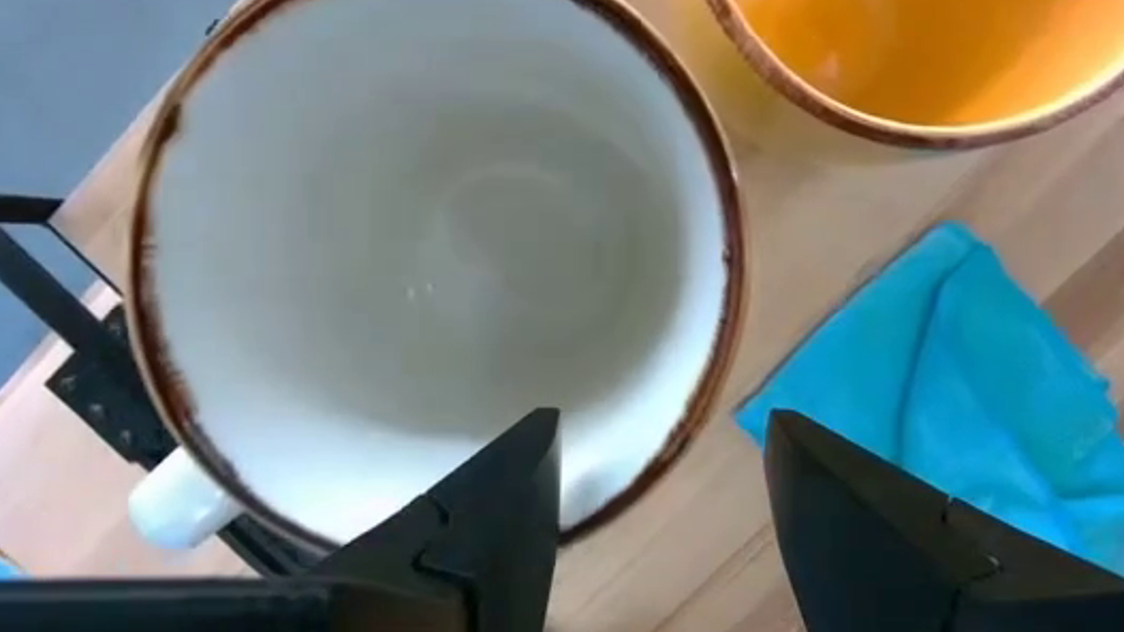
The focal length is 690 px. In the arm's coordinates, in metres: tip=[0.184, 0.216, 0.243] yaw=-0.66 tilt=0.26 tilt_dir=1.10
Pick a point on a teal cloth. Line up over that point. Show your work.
Teal cloth: at (941, 372)
Where the gripper would land: (656, 309)
Gap right in the image ≈ 0.153 m
Gap up in the image ≈ -0.032 m
Image right, in the arm's axes = (cos(yaw), sin(yaw)) = (cos(-0.66), sin(-0.66)) = (0.790, -0.613)
Image up, in the arm's axes = (-sin(yaw), cos(yaw)) = (0.613, 0.790)
Move = gap right × image right + gap up × image up = 0.153 × (0.790, -0.613) + (-0.032) × (0.613, 0.790) = (0.101, -0.119) m
Goal = tip + move = (0.184, 0.216) + (0.101, -0.119) = (0.285, 0.097) m
Length of the move = √(0.101² + (-0.119)²) = 0.156 m
Lined up already (within 0.02 m)? 0.156 ≥ 0.02, so no
